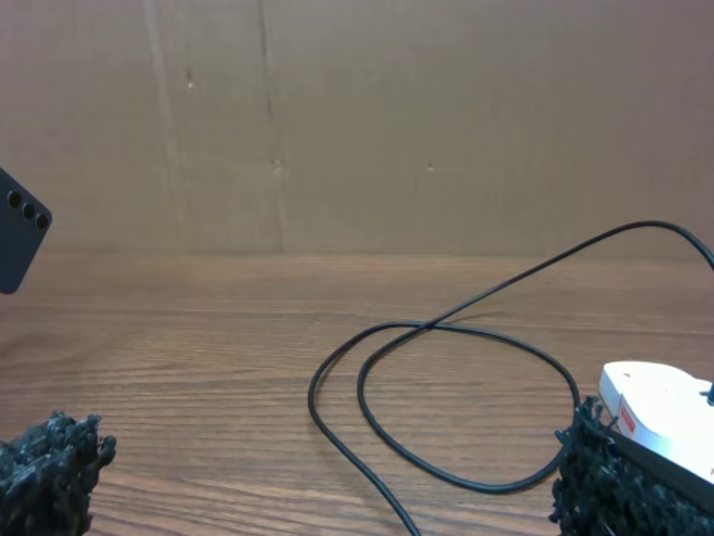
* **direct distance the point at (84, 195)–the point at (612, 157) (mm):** 686
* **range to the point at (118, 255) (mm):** 673
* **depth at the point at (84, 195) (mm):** 660
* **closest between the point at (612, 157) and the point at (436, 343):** point at (436, 343)
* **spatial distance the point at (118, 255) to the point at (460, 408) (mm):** 531
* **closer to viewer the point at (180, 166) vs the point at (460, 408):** point at (460, 408)
